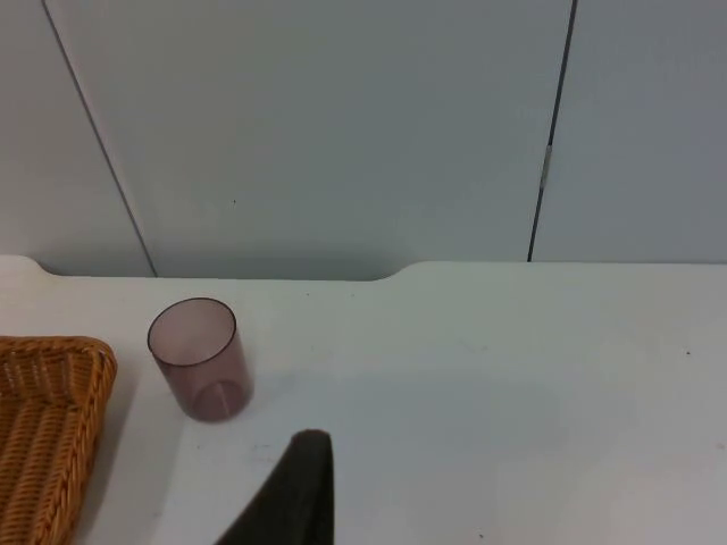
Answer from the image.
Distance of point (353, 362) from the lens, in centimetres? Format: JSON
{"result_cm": 63.1}
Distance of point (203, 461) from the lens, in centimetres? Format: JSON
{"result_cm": 56.5}
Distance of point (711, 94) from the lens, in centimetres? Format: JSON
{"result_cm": 55.9}
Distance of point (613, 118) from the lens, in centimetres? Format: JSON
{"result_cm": 58.2}
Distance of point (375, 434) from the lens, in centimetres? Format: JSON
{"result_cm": 57.6}
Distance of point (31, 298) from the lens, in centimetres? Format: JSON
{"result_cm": 71.0}
